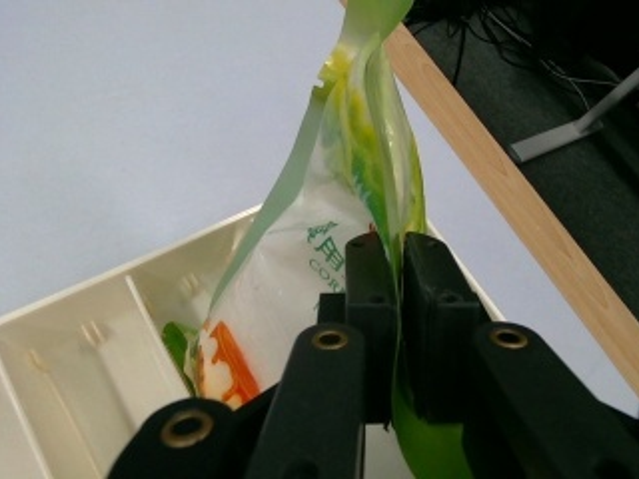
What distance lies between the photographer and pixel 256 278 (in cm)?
15.9

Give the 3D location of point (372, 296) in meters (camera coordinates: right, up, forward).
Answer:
(0.010, -0.010, 0.079)

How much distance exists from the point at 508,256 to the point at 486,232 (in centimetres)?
2.5

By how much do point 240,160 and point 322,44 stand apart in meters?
0.142

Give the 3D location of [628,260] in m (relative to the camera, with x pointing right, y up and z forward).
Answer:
(1.013, -0.069, 1.339)

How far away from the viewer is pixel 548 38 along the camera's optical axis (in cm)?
165.7

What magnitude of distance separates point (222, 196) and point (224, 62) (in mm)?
115

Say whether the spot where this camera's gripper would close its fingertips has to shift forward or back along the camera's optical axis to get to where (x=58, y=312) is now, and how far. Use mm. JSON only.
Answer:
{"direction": "forward", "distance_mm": 77}

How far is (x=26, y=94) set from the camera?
275 millimetres

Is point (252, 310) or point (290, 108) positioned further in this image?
point (290, 108)

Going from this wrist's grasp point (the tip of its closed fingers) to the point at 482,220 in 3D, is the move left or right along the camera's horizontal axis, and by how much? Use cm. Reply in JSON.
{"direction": "right", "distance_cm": 11.0}

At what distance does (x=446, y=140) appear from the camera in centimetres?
38.1

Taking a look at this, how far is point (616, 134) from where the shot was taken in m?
1.618

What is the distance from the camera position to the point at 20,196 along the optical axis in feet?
0.817

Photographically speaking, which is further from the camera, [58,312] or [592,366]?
[592,366]

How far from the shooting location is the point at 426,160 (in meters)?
0.343

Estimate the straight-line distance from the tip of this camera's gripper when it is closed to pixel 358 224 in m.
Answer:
0.017

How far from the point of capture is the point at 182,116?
0.298 meters

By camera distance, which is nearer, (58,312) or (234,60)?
(58,312)

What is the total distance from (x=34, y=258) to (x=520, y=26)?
1.996 meters

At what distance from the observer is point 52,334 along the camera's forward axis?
0.658 feet

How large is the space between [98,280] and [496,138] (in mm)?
1447

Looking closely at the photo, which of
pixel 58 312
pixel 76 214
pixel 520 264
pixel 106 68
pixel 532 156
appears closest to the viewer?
pixel 58 312

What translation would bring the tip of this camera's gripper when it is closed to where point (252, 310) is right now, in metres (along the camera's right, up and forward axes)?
(-0.042, -0.019, 0.049)

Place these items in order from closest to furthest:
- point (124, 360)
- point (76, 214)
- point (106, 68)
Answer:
1. point (124, 360)
2. point (76, 214)
3. point (106, 68)

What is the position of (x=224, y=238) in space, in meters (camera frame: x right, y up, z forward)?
(-0.047, 0.000, 0.222)

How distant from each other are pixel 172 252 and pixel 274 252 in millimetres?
72
